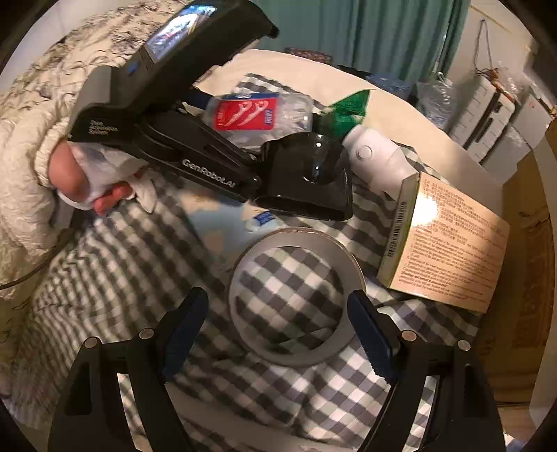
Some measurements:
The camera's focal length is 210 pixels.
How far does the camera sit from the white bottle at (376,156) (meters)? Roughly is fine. 0.14 meters
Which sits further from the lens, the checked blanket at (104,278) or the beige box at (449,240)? the checked blanket
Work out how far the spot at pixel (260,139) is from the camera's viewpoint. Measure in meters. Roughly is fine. 0.15 meters
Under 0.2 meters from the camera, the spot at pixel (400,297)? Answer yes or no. yes
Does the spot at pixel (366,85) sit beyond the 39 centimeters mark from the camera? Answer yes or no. no
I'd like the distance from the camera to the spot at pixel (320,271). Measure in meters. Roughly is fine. 0.14 meters
